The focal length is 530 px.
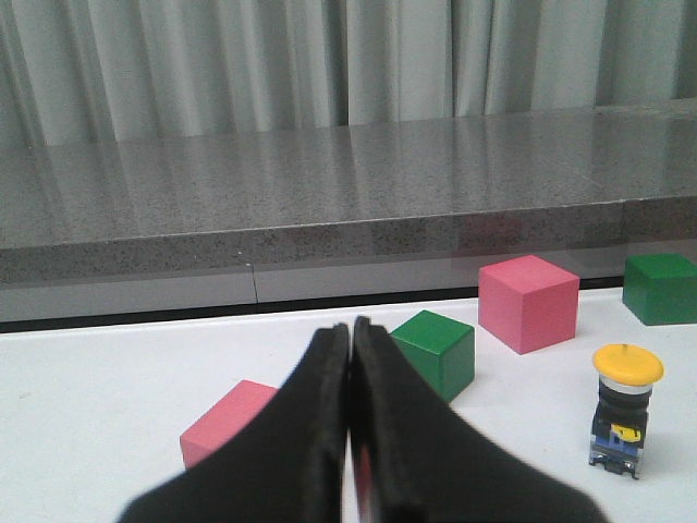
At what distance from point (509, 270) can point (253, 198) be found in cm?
30.9

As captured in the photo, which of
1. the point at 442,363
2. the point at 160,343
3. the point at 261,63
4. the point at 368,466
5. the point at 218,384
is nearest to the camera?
the point at 368,466

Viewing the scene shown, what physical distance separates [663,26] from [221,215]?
1.018 meters

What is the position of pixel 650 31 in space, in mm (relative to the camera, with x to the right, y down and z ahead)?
(624, -427, 1114)

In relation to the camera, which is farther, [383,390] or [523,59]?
[523,59]

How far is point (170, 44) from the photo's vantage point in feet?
3.513

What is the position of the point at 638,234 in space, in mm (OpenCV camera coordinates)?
(290, -3, 539)

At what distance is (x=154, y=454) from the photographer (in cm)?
38.6

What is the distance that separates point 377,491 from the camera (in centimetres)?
7.0

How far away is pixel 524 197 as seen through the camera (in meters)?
0.557

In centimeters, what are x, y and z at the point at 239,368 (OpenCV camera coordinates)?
(-9.8, 11.7, 47.7)

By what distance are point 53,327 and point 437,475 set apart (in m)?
0.605

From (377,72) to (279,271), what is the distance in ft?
2.271

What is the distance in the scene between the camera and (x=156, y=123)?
1161 mm

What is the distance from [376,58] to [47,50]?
2.163 ft

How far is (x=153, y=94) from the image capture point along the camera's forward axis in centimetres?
113.9

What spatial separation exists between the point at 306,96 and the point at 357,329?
107.3cm

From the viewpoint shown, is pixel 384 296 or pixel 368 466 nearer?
pixel 368 466

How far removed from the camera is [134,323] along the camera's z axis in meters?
0.575

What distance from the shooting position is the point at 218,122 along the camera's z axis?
3.790ft

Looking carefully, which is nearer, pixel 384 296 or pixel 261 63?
pixel 384 296

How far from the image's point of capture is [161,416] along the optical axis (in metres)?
0.424

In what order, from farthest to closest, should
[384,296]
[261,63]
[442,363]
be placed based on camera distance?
[261,63] → [384,296] → [442,363]
